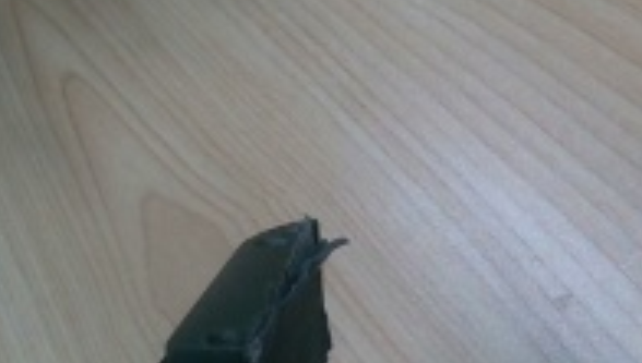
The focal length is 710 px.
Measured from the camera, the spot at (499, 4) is 0.199 meters away.
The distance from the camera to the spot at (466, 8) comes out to 0.202 meters.
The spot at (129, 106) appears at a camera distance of 0.218 meters.
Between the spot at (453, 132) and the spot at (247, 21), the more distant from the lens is the spot at (247, 21).
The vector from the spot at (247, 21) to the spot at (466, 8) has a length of 0.066 meters.
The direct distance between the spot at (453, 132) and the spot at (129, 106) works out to 0.096 meters.
